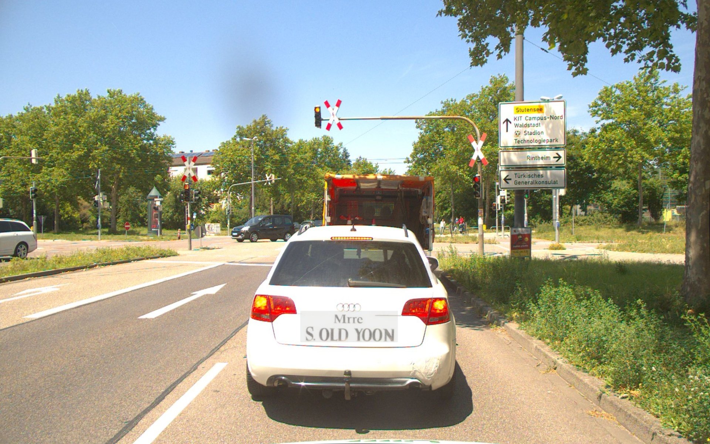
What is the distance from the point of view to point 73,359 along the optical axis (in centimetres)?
644

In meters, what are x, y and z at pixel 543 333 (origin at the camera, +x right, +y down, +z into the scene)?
(2.19, 1.32, 7.19)

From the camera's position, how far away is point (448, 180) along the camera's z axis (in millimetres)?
71874

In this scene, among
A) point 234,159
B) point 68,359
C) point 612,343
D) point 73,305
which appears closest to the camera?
point 612,343

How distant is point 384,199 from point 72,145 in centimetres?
6110

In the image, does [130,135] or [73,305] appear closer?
[73,305]

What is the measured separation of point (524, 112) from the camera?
18444mm

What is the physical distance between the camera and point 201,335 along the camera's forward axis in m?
7.75

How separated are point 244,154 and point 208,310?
2573 inches

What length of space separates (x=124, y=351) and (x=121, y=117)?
6740 centimetres

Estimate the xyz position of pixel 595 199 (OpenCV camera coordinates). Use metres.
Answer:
(24.05, -1.87, 61.27)

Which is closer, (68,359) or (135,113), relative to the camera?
(68,359)

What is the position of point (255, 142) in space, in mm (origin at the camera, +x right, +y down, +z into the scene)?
(-13596, -9333, 76852)

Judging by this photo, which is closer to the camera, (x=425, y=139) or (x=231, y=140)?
(x=425, y=139)

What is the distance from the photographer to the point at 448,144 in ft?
203

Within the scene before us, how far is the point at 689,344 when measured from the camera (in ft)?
18.2

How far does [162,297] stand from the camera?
11.7 m

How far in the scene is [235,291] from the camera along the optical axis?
41.7 feet

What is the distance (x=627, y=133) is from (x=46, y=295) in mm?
50188

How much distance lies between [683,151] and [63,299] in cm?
4991

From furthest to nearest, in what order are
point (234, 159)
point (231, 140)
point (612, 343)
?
point (231, 140) > point (234, 159) > point (612, 343)

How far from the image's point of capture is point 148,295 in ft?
39.4

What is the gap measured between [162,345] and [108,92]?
232ft
